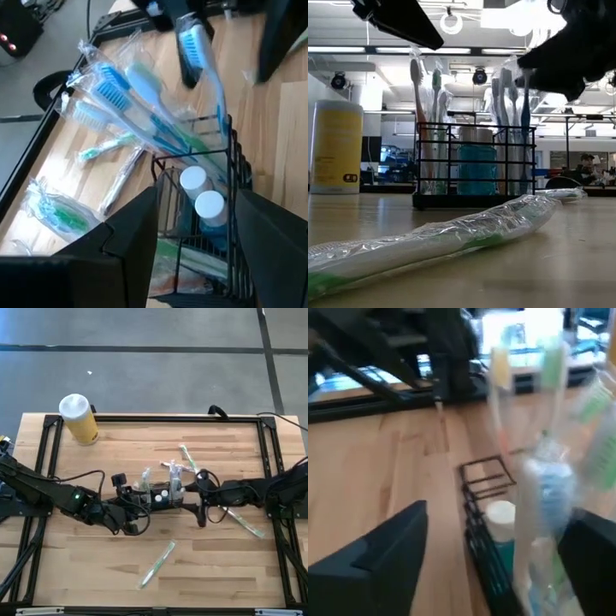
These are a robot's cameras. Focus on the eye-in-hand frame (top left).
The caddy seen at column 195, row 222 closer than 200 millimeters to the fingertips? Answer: Yes
